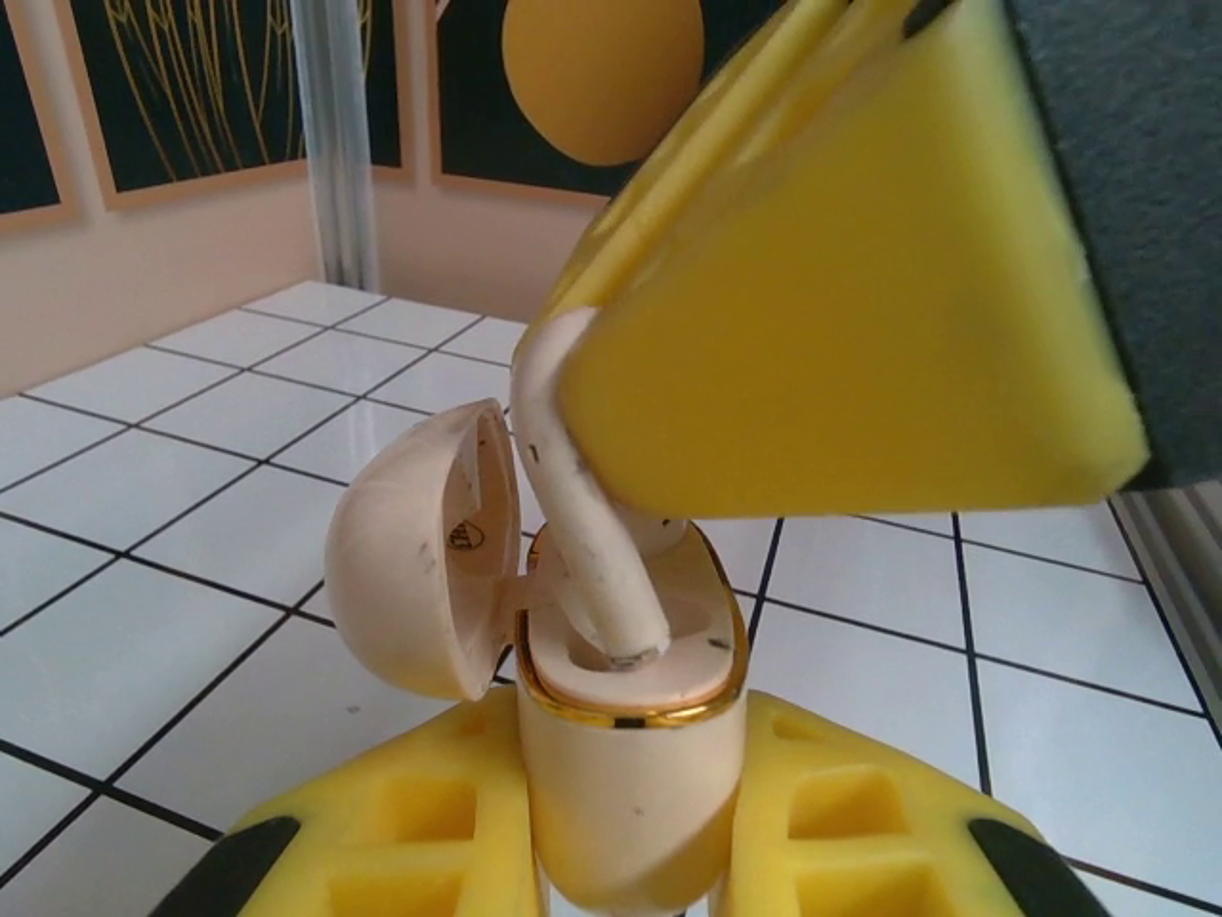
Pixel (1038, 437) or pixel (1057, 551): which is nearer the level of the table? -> pixel (1057, 551)
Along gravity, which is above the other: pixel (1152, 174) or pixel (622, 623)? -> pixel (1152, 174)
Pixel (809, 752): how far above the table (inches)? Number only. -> 7.2
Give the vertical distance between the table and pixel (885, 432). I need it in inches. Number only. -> 8.6
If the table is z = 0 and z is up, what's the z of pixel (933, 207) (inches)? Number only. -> 9.2
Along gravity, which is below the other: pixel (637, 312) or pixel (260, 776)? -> pixel (260, 776)
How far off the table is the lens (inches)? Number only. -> 9.5
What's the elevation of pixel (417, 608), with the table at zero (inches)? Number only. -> 7.9
